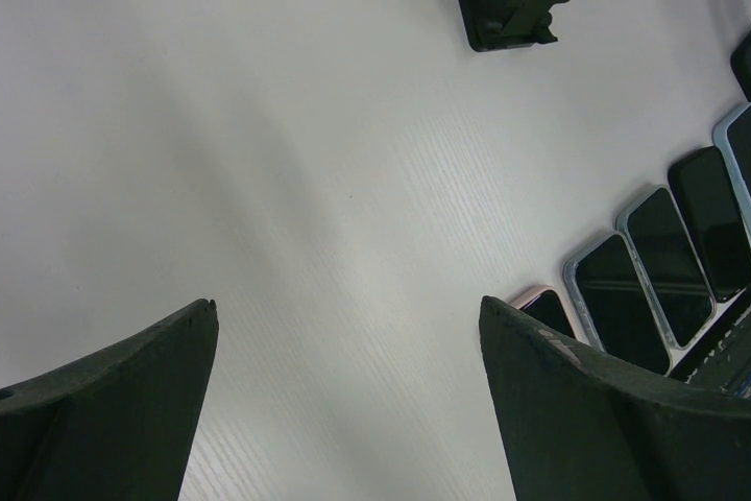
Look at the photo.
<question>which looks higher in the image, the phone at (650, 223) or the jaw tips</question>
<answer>The phone at (650, 223).</answer>
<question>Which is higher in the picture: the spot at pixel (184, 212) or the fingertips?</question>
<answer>The spot at pixel (184, 212).</answer>
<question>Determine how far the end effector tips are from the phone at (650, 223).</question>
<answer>380 millimeters.</answer>
